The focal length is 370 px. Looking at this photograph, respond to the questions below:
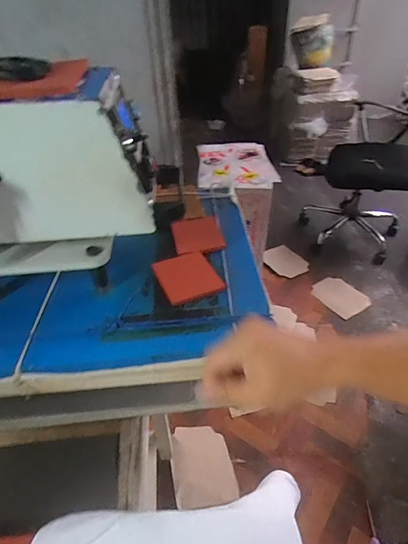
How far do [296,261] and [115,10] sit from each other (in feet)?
5.25

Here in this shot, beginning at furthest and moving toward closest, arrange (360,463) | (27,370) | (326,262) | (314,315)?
(326,262)
(314,315)
(360,463)
(27,370)

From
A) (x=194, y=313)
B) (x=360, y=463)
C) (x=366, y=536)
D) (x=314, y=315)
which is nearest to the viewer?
(x=194, y=313)

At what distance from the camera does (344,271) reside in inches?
88.31

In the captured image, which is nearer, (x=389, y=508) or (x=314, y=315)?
(x=389, y=508)

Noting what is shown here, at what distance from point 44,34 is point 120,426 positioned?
1419mm

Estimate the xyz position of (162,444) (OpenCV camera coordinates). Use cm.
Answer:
(-13.9, 57.6, 125.1)

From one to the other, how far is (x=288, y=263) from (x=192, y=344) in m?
1.91

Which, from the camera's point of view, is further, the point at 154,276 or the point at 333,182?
the point at 333,182

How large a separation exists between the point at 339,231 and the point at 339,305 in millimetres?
631

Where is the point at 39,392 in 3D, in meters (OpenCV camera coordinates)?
(-0.202, 0.147, 0.459)

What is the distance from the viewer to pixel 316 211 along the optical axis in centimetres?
260.4

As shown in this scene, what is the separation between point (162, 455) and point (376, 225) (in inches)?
77.87

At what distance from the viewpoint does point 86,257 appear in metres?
0.48

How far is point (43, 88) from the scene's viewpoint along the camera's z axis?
378 millimetres

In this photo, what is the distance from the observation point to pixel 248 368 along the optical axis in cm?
34.4

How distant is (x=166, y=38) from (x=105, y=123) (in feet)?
4.68

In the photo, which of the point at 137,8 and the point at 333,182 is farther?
the point at 333,182

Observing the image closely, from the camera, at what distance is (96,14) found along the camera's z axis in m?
1.35

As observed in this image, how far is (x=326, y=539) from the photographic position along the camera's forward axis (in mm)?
1187

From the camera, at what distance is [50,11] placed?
1.32 metres

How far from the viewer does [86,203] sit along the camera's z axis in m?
0.44

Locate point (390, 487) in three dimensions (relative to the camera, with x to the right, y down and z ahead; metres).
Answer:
(0.648, 0.747, 1.300)
